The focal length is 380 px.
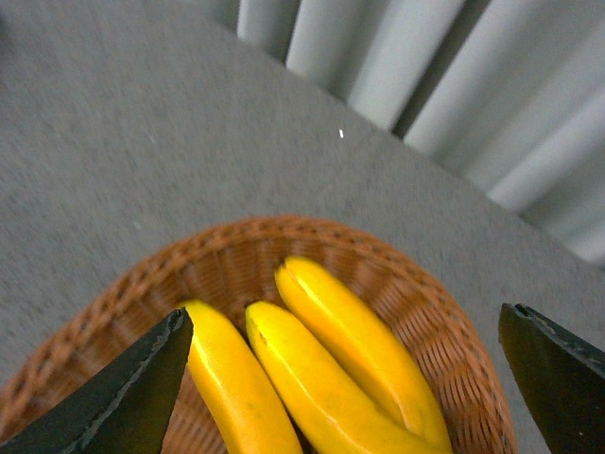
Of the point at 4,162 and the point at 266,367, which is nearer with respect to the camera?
the point at 266,367

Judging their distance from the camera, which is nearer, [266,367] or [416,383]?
[266,367]

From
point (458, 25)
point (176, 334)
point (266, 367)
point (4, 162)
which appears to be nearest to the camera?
point (176, 334)

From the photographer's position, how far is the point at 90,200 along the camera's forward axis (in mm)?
306

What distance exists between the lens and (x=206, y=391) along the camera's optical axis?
0.705 feet

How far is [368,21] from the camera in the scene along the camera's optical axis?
0.41 metres

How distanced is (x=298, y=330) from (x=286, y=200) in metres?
0.16

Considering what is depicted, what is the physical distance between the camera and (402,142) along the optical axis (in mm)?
457

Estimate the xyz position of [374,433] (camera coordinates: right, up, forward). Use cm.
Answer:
(3.8, -10.6, 19.6)

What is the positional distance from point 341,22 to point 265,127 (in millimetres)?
146

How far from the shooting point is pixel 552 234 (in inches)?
17.44

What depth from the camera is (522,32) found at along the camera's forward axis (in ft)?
1.07

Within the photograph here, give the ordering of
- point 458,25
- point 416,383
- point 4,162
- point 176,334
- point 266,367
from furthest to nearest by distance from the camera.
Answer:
point 458,25, point 4,162, point 416,383, point 266,367, point 176,334

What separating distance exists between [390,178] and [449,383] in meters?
0.23

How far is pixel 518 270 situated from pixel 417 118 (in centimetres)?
20.1

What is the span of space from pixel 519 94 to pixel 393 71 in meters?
0.13

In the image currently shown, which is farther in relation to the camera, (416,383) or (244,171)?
(244,171)

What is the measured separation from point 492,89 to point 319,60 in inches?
7.75

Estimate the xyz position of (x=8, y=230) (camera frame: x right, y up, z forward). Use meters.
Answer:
(-0.218, 0.001, 0.277)

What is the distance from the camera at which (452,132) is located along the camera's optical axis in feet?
1.39

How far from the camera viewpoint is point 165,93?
393mm

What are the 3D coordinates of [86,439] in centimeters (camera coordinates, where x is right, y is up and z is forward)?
(-3.5, -3.4, 6.0)

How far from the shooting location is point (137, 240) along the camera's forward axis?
29.7 cm
